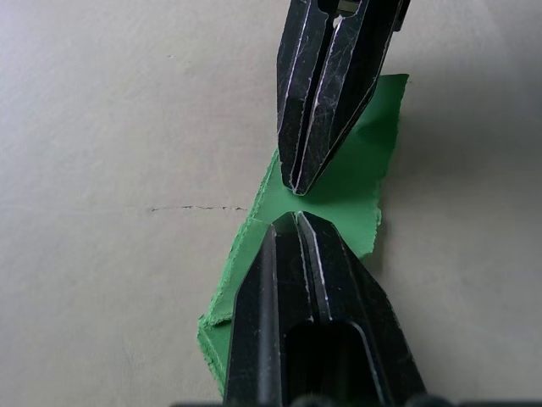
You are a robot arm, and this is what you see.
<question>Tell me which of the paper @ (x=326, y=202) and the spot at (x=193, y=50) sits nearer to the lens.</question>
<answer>paper @ (x=326, y=202)</answer>
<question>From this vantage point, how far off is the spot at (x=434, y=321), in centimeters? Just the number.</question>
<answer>9.6</answer>
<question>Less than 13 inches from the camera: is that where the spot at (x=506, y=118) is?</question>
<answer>yes</answer>
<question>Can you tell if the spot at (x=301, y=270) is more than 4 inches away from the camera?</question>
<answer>no</answer>
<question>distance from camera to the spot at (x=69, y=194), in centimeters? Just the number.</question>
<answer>11.7</answer>
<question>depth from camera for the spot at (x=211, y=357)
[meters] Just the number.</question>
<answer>0.088</answer>
